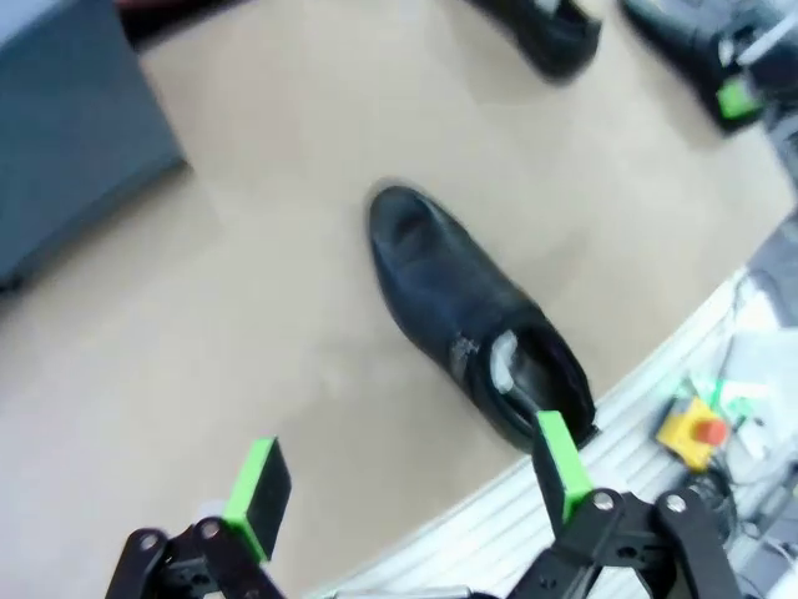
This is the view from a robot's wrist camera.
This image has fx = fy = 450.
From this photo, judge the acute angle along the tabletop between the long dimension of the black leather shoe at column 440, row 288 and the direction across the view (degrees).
54

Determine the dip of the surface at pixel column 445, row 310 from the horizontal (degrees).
45

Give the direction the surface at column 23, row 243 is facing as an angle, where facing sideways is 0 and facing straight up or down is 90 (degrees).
77

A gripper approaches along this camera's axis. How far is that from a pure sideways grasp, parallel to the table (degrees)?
78

